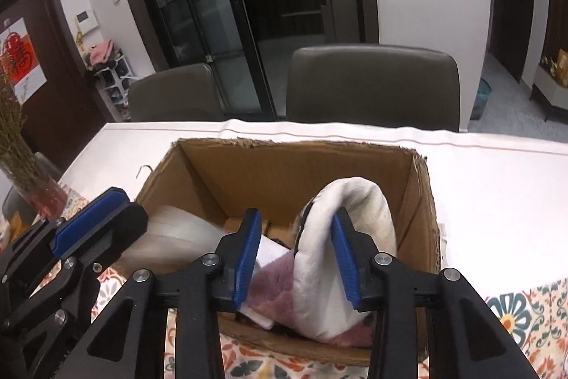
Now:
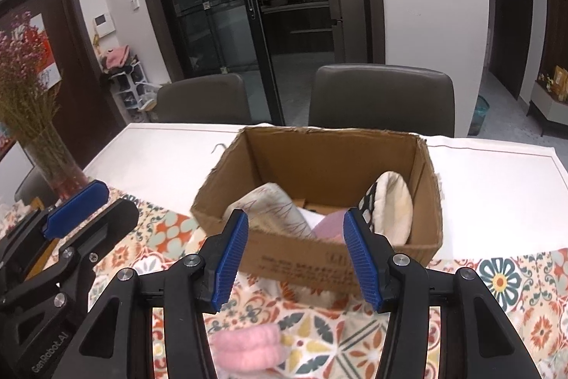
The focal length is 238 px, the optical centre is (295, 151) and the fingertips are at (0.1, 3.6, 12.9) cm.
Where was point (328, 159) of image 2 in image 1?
[287, 177]
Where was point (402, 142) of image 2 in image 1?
[390, 158]
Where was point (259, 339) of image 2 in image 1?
out of view
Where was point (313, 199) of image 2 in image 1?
[278, 221]
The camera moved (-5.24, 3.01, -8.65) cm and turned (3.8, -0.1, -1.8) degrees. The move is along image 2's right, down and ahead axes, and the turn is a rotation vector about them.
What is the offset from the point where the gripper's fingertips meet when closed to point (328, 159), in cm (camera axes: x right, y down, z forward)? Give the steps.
Match in image 1: (287, 177)
Lens distortion: small
Without the rotation = (287, 177) rotated by (-3.8, 0.1, 1.8) degrees = (286, 193)
Parallax in x = 286 - 328 = -42 px
Pixels from centre = 286 - 295 = -9 px
Depth = (focal length * move right - pixels from centre * move ahead) / parallax = (238 * (-5.24) - (-9) * (-8.65)) / (-42) = (-1247.12 - 77.85) / (-42) = -1324.97 / (-42) = 31.5 cm
Right of the camera = (x - centre x) * depth / focal length = (328 - 295) * 31.5 / 238 = 4.4 cm
Down from the camera = (y - centre y) * depth / focal length = (159 - 151) * 31.5 / 238 = 1.1 cm
Offset = (right, down, depth) - fingertips = (4.4, 1.1, 31.5) - (0.1, 3.6, 12.9) = (4.3, -2.5, 18.6) cm
Between the fingers? no
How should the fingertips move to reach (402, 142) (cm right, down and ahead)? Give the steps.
Match in image 1: (390, 158)
Lens distortion: small
Without the rotation = (390, 158) rotated by (-3.8, 0.1, 1.8) degrees = (390, 177)
Parallax in y = 177 - 142 = 35 px
Pixels from centre = 177 - 151 = 26 px
Depth = (focal length * move down - pixels from centre * move ahead) / parallax = (238 * 3.01 - 26 * (-8.65)) / 35 = (716.38 - (-224.9)) / 35 = 941.28 / 35 = 26.9 cm
Right of the camera: about 13.0 cm
Down from the camera: about -1.2 cm
Offset = (right, down, depth) - fingertips = (13.0, -1.2, 26.9) - (0.1, 3.6, 12.9) = (12.9, -4.8, 14.0) cm
Between the fingers? no
